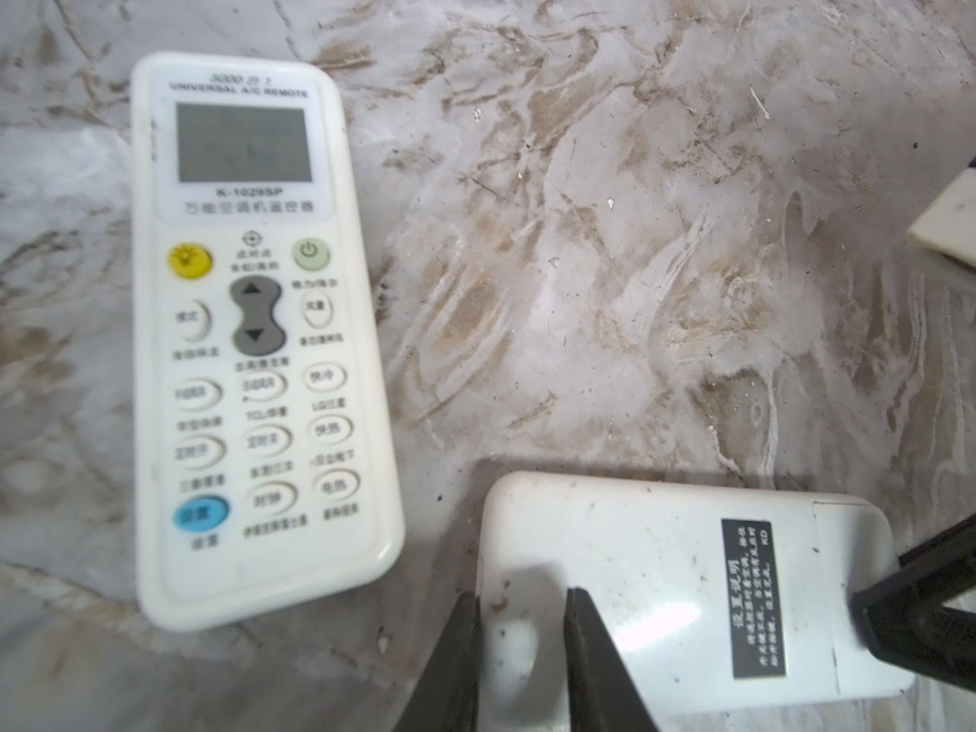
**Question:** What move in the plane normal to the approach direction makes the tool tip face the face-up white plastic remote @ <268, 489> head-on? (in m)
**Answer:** left by 0.05 m / up by 0.03 m

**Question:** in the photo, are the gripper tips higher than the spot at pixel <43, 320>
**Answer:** no

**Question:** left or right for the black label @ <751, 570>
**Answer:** right

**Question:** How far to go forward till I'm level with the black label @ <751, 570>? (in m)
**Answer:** 0.02 m

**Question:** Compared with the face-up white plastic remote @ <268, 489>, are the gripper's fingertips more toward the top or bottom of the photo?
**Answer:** bottom

